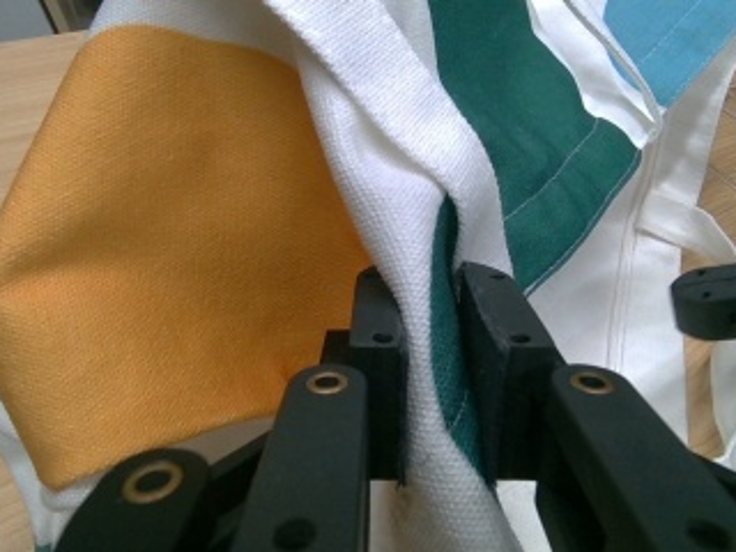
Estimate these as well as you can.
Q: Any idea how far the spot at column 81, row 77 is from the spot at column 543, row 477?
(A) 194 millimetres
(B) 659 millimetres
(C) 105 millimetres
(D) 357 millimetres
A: (C)
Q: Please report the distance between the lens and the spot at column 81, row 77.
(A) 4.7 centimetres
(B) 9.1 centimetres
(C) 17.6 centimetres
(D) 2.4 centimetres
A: (B)
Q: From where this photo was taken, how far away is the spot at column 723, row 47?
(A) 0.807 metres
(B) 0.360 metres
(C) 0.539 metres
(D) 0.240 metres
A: (D)
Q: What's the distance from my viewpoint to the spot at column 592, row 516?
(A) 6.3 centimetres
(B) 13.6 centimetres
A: (A)
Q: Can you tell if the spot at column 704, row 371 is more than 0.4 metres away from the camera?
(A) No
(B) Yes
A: (A)
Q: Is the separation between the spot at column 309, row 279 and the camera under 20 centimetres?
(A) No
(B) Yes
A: (B)
